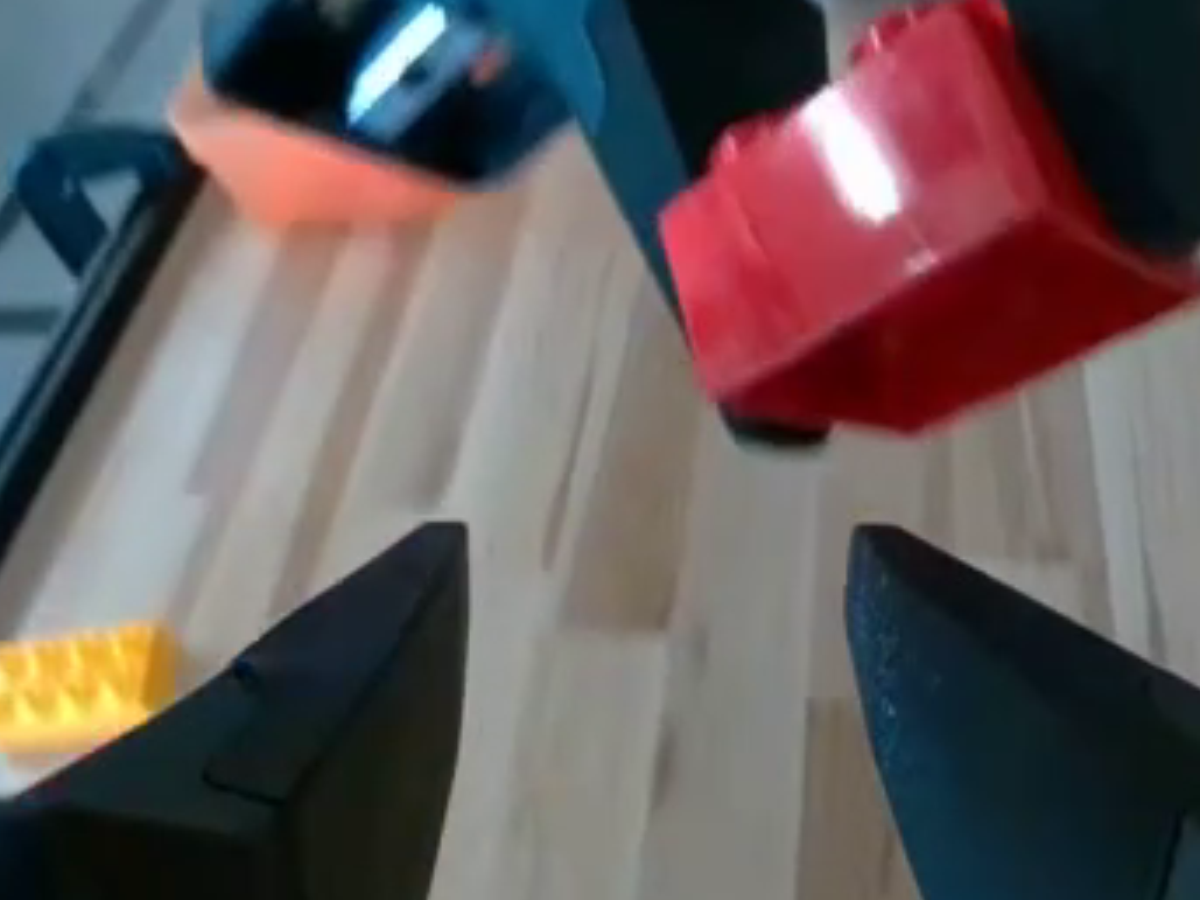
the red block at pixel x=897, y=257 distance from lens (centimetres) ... 8.0
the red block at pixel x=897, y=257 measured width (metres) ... 0.031
